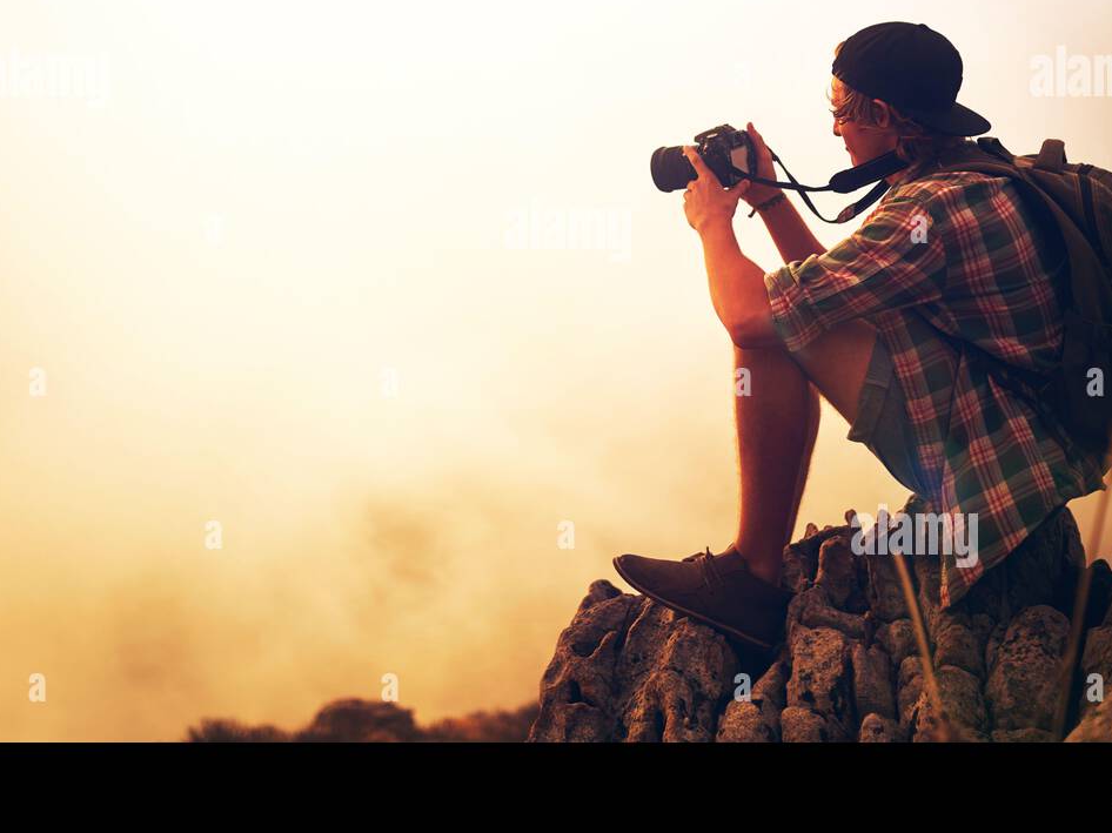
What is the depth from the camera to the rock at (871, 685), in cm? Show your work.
Edges: (871, 645), (877, 715)
Physical span across the view ≈ 19.0 cm
Apparent span = sqrt((877 - 871)^2 + (715 - 645)^2) = 70 px
Focal length ≈ 1480 px
Depth = focal length * physical span / apparent span = 1480 * 19.0 / 70 = 401.7 cm
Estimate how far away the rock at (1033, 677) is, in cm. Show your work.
Edges: (1035, 606), (1017, 731)
Physical span across the view ≈ 32.1 cm
Apparent span = sqrt((1035 - 1017)^2 + (731 - 606)^2) = 126 px
Depth = focal length * physical span / apparent span = 1480 * 32.1 / 126 = 377.0 cm
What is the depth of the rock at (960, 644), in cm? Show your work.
Edges: (962, 615), (962, 670)
Physical span across the view ≈ 14.5 cm
Apparent span = 670 - 615 = 55 px
Depth = focal length * physical span / apparent span = 1480 * 14.5 / 55 = 390.2 cm
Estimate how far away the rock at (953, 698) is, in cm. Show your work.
Edges: (906, 713), (985, 713)
Physical span across the view ≈ 20.3 cm
Apparent span = 985 - 906 = 79 px
Depth = focal length * physical span / apparent span = 1480 * 20.3 / 79 = 380.3 cm
